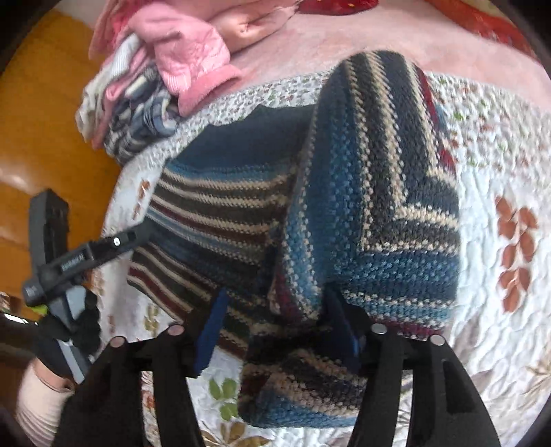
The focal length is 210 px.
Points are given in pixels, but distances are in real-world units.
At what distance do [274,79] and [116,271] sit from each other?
52.5 centimetres

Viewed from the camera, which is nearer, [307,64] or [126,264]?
[307,64]

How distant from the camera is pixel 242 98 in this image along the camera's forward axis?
0.317m

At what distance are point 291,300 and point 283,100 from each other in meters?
0.273

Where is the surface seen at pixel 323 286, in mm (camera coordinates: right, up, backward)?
(27, -31, -116)

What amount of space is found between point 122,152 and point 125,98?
0.244 meters

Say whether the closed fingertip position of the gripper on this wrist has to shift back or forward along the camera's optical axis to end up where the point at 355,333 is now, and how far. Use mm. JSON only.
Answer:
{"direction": "back", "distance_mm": 54}

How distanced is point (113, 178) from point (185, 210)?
164.0cm

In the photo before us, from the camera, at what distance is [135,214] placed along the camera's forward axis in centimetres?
39.6

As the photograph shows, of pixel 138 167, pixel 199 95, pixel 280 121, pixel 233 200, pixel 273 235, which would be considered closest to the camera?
pixel 273 235

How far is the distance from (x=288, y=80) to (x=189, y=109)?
8.61 inches

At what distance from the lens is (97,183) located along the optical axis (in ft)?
3.818

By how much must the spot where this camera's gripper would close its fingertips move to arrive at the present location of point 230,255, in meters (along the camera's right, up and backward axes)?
(-0.043, 0.016, -0.062)

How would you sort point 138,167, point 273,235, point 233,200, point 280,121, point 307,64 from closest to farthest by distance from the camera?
point 273,235 < point 233,200 < point 280,121 < point 307,64 < point 138,167

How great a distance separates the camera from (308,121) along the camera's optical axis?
21.9 centimetres

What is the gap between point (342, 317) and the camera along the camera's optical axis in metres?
0.088

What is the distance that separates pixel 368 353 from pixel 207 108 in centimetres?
46.7

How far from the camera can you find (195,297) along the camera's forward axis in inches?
8.05

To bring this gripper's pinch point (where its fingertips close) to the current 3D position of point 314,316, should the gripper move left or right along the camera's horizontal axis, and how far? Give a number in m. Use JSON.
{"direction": "right", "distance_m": 0.021}

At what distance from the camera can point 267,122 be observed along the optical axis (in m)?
0.248

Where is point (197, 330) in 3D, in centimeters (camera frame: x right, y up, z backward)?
(-3.3, -4.0, -7.7)

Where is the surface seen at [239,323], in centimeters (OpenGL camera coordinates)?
(-3.2, -7.8, -17.1)

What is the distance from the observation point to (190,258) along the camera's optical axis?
0.730ft

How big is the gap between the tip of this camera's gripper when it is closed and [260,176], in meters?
0.112

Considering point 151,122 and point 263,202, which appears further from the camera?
point 151,122

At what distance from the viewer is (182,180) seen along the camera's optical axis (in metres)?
0.282

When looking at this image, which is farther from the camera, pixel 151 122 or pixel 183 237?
pixel 151 122
